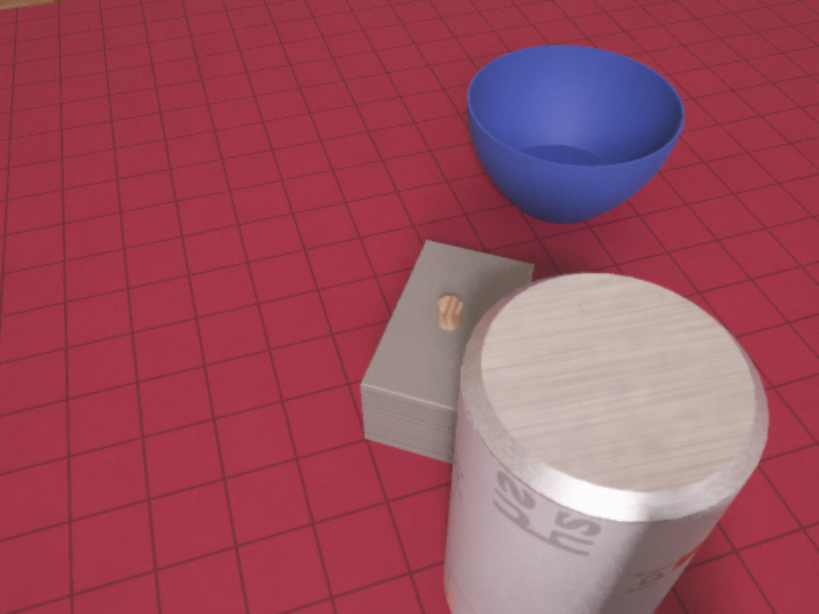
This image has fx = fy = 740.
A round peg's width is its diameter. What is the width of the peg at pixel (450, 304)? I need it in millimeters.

roughly 9 mm

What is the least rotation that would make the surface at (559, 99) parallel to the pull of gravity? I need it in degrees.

roughly 24 deg

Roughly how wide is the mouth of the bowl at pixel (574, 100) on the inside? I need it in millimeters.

roughly 98 mm

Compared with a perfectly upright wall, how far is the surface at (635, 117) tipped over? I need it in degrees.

roughly 22 deg

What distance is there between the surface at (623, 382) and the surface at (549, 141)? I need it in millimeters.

roughly 267 mm

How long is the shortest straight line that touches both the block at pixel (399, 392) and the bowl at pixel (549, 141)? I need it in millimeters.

roughly 45 mm

